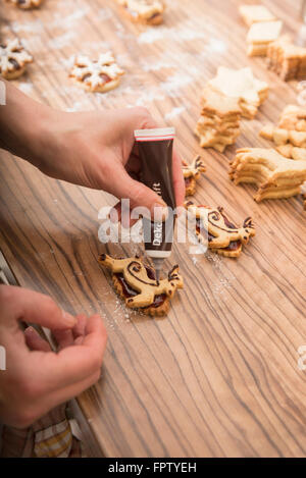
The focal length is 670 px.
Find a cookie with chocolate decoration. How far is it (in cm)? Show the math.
Location: (142, 284)
Edge pixels: (99, 260), (169, 300)
Size in pixels = √((169 − 99)² + (300 − 260)²) = 81 px
Real size ≈ 6.4 cm
Distance = focal length × real size ÷ size in pixels = 670 × 6.4 ÷ 81 = 52.9 cm
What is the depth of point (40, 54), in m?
0.749
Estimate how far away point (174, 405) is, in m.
0.480
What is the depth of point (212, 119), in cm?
63.7
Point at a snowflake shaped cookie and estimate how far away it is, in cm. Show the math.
Location: (97, 72)
Edge pixels: (70, 72), (123, 73)
Size in pixels = √((123 − 70)² + (73 − 72)²) = 53 px
Real size ≈ 5.6 cm
Distance = focal length × real size ÷ size in pixels = 670 × 5.6 ÷ 53 = 70.8 cm
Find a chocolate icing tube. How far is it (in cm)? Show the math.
Location: (162, 187)
Edge pixels: (156, 129), (158, 278)
Size in pixels = √((158 − 156)² + (278 − 129)²) = 149 px
Real size ≈ 11.4 cm
Distance = focal length × real size ÷ size in pixels = 670 × 11.4 ÷ 149 = 51.3 cm
